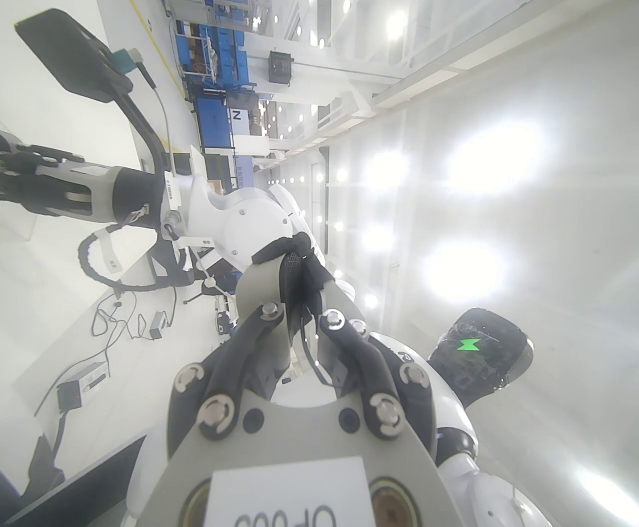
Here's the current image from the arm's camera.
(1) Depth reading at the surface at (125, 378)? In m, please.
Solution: 1.41 metres
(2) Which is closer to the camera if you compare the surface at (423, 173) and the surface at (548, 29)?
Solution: the surface at (548, 29)
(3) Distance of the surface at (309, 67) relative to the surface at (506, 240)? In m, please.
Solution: 3.87 metres
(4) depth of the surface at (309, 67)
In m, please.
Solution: 3.68 metres
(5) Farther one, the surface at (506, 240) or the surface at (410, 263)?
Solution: the surface at (410, 263)
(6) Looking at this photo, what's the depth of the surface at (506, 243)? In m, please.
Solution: 2.34 metres
